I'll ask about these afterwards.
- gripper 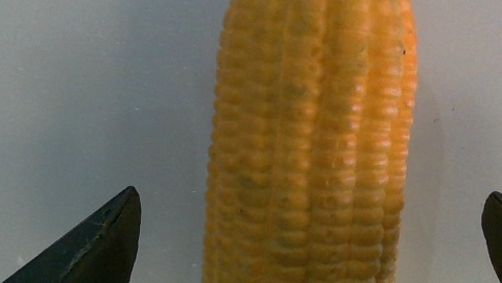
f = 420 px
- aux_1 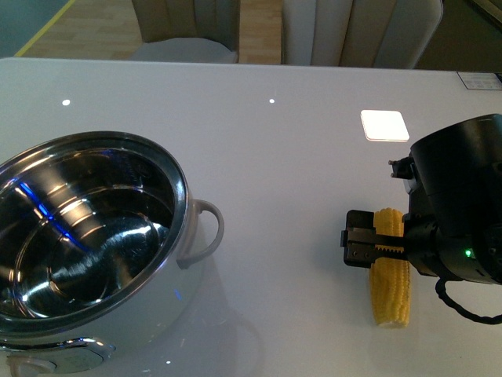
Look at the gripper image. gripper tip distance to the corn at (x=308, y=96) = 3 cm
